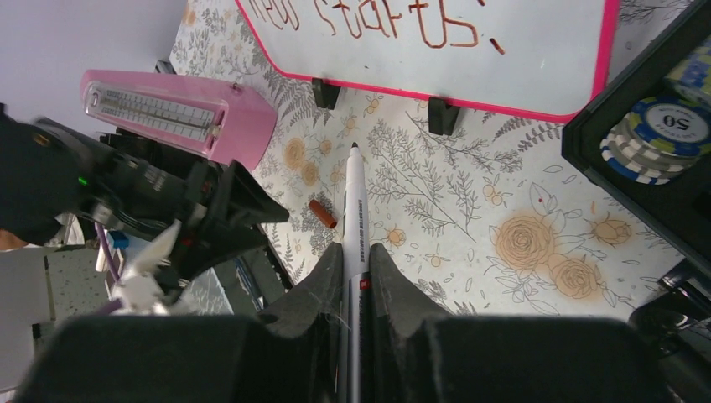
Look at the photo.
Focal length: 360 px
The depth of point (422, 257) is 33.0 centimeters.
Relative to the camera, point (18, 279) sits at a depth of 208.4 centimeters.
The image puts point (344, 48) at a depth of 32.5 centimeters.
